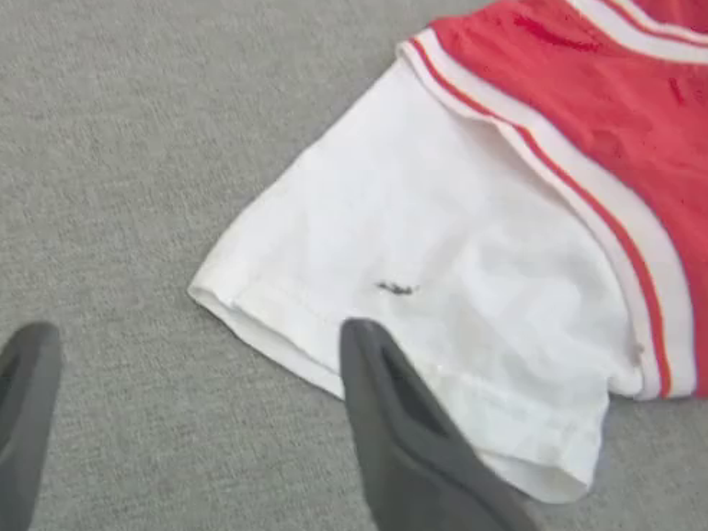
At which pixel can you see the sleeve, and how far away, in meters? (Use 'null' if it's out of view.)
x=446, y=261, 0.224 meters
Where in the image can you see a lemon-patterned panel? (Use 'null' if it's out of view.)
null
